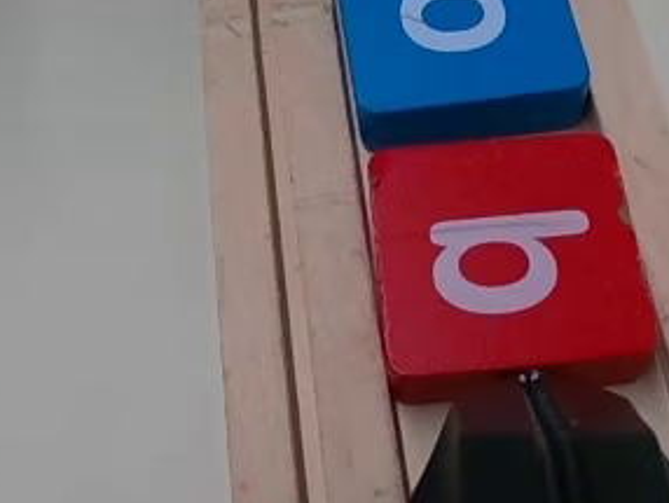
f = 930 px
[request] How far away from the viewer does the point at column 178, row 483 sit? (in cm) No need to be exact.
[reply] 11
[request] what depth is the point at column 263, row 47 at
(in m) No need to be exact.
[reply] 0.13
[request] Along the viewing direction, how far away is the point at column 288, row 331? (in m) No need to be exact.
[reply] 0.11
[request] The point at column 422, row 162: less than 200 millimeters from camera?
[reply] yes
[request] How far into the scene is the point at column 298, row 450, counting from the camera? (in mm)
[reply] 103
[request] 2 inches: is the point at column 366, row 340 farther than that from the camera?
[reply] yes
